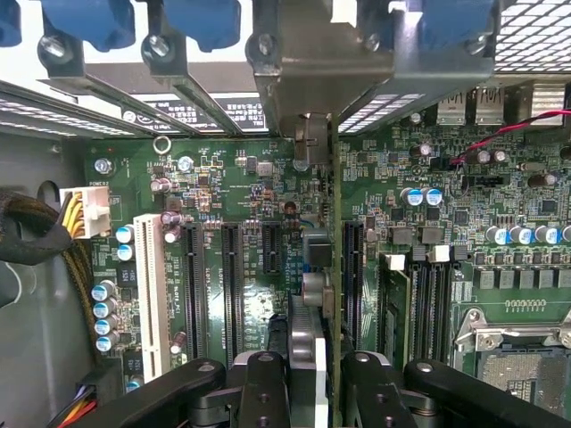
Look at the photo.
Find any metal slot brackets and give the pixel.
column 308, row 62

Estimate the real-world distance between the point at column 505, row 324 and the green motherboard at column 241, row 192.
Around 15.9 cm, point to point.

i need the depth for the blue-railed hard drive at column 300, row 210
I can't see the blue-railed hard drive here.

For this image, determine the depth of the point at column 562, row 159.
Roughly 17.9 cm from the viewpoint.

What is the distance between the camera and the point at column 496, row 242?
I'd estimate 18.4 cm.

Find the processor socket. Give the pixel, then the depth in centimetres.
column 517, row 348, 18.7 cm

